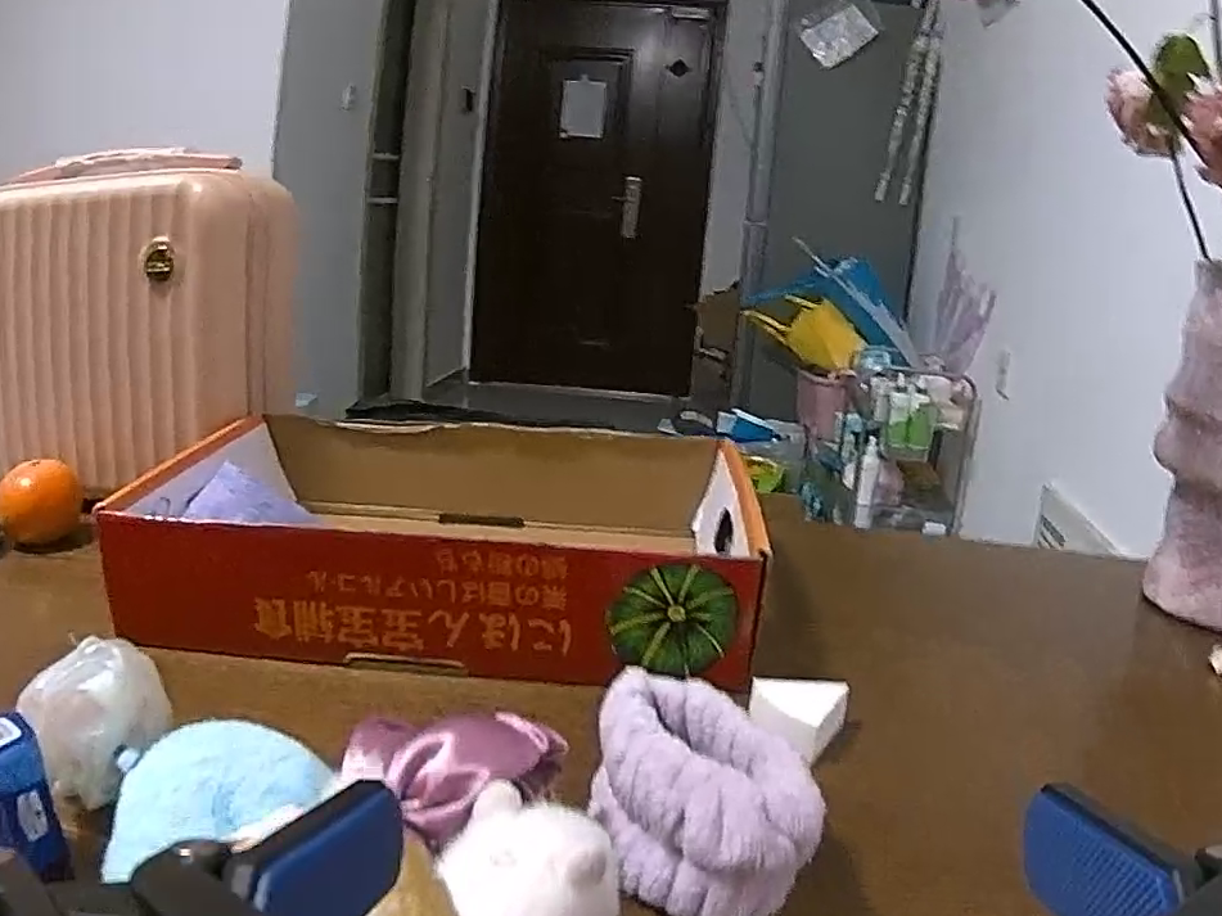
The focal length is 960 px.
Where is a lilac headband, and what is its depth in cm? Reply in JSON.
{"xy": [709, 813], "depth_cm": 27.8}
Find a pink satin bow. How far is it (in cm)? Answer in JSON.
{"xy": [452, 749], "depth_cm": 26.2}
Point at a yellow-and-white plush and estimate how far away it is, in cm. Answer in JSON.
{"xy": [523, 910], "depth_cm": 21.6}
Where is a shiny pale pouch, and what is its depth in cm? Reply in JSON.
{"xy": [93, 711], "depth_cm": 27.0}
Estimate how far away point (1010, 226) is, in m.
1.889
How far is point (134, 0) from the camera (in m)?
2.180
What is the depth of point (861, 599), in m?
0.567
